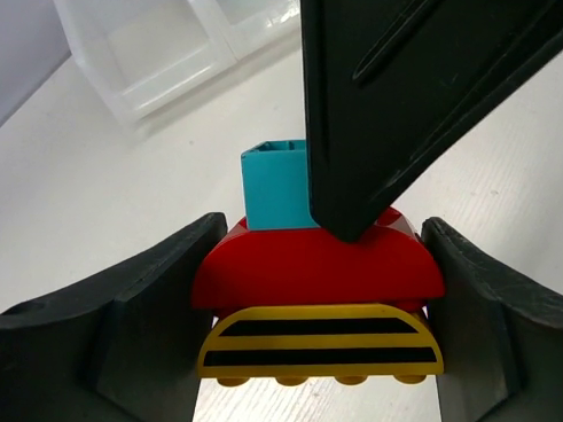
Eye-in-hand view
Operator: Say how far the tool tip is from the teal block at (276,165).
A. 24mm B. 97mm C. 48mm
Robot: C.
